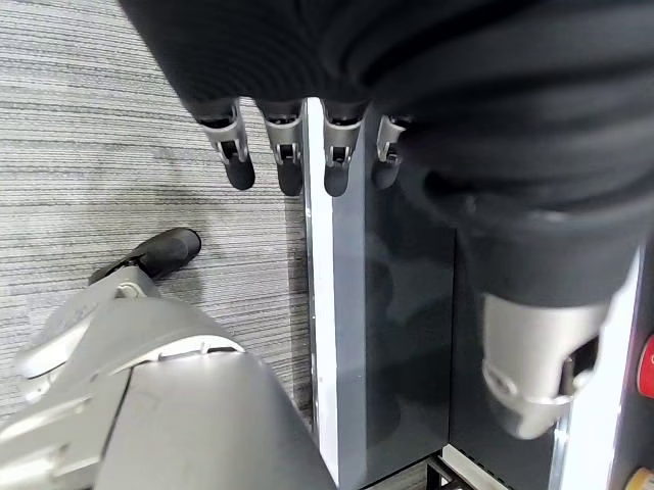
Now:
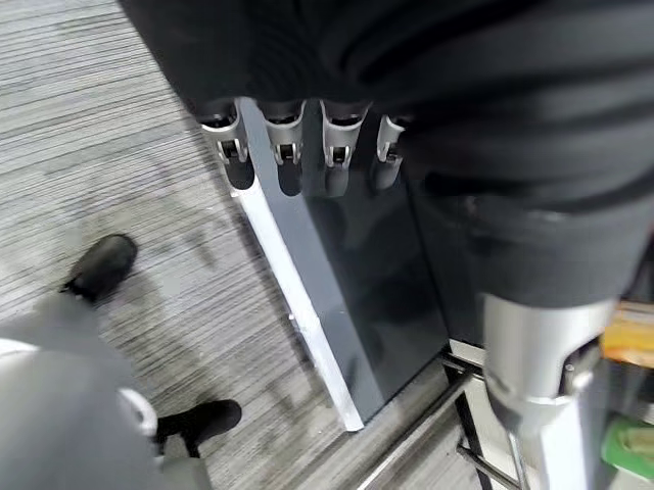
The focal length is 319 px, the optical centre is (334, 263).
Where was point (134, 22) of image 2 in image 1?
on the gripper
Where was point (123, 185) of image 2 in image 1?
[213, 190]
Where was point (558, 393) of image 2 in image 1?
on the gripper
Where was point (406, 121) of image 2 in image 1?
on the gripper
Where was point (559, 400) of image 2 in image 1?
on the gripper
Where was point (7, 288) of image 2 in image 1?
[75, 241]
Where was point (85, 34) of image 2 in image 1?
hidden
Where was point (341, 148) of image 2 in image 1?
on the gripper
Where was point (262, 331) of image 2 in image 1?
[273, 363]
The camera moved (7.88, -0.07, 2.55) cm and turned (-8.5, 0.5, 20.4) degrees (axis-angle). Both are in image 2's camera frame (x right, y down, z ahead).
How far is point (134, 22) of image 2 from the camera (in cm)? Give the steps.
Match in image 1: it moves with the camera, so can't triangulate
Depth: about 6.0 cm
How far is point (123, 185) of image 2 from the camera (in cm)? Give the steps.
Match in image 1: (213, 190)
Lens distortion: small
Corrected for the turn = (213, 190) rotated by (8.5, -0.5, -20.4) degrees = (178, 189)
Parallax in x = 178 - 123 = 55 px
Pixels from centre = 178 - 334 = -156 px
Depth = (focal length * move right - pixels from centre * move ahead) / parallax = (319 * 7.88 - (-156) * 2.55) / 55 = (2513.72 - (-397.8)) / 55 = 2911.52 / 55 = 52.9 cm
